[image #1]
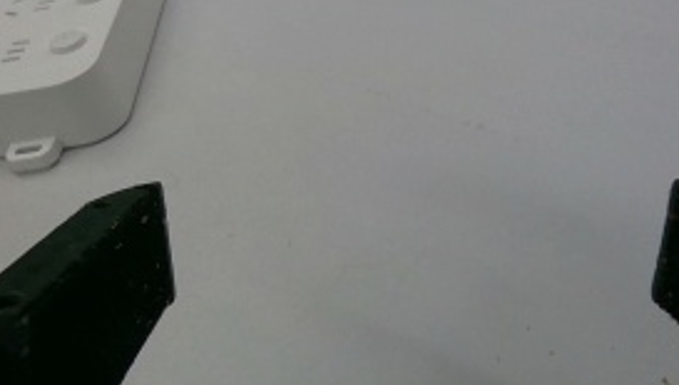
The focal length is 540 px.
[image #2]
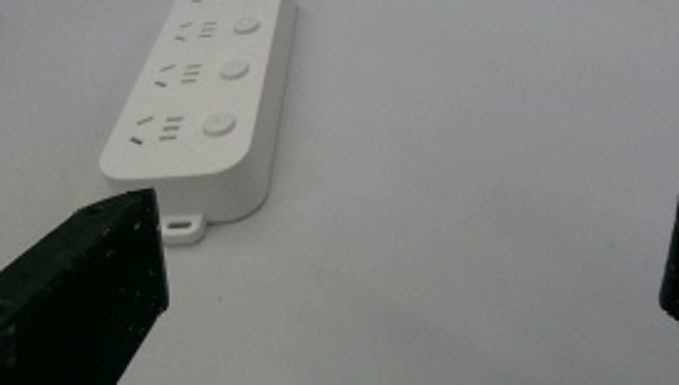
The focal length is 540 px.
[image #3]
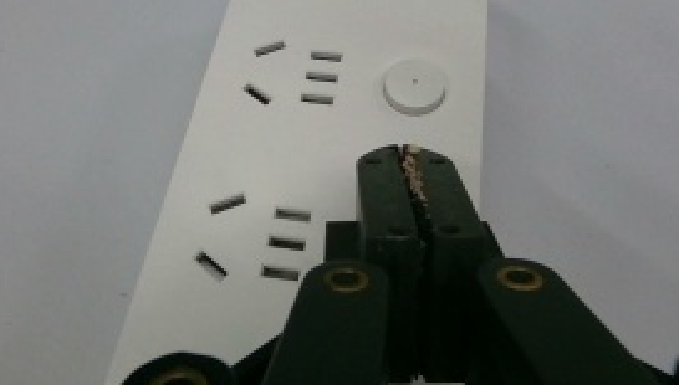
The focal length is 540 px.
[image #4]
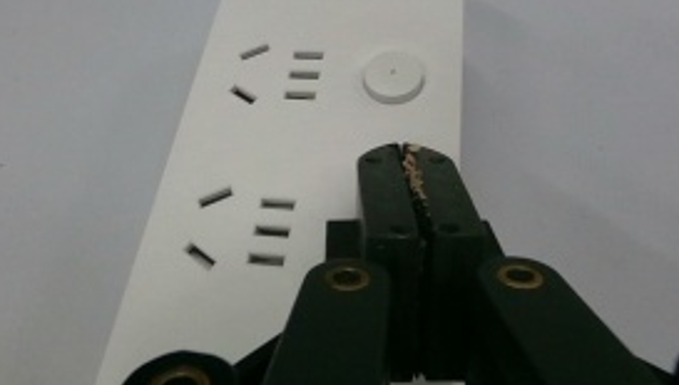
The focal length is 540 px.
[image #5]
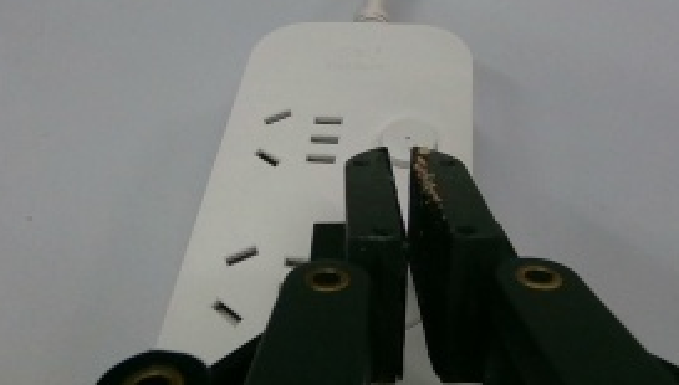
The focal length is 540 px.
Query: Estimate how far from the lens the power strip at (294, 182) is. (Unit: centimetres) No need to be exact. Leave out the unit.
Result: 14
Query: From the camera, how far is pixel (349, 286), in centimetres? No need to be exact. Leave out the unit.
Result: 7
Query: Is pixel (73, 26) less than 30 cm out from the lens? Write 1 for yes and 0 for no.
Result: 1
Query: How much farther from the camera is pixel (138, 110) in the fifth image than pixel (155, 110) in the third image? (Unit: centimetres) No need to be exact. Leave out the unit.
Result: 4
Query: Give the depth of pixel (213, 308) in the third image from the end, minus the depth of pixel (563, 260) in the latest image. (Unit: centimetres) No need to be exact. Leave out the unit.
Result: -4
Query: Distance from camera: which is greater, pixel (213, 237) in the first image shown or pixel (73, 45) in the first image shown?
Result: pixel (73, 45) in the first image shown
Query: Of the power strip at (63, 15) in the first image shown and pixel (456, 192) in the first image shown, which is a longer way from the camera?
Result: power strip at (63, 15) in the first image shown
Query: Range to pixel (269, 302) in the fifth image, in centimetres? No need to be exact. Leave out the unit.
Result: 12
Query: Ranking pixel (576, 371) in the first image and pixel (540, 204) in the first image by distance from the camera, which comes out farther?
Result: pixel (540, 204) in the first image
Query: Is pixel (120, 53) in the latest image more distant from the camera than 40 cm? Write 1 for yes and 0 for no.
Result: 0
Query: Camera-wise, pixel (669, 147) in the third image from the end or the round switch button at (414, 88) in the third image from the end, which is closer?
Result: round switch button at (414, 88) in the third image from the end
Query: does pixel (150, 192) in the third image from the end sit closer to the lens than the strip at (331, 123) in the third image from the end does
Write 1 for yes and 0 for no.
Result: 0
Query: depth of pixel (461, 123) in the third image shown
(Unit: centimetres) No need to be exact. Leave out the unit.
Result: 12
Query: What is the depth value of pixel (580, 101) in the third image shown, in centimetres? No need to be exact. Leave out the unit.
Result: 16
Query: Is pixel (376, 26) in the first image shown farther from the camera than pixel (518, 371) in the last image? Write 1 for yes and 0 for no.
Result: 1
